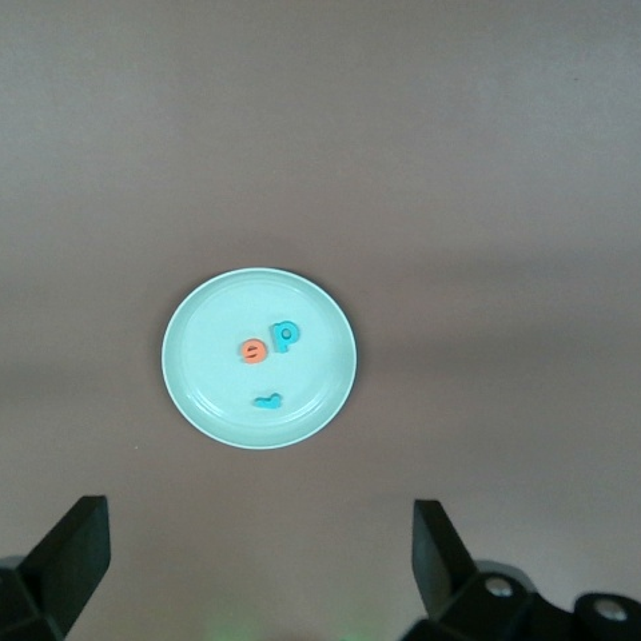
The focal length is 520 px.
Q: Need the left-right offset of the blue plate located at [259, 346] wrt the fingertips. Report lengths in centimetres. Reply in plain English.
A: About 2.8 cm left.
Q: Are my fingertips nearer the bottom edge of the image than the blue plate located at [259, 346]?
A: Yes.
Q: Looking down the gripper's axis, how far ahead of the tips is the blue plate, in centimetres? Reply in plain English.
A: Looks like 38.2 cm.
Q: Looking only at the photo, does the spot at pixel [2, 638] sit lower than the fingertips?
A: Yes.
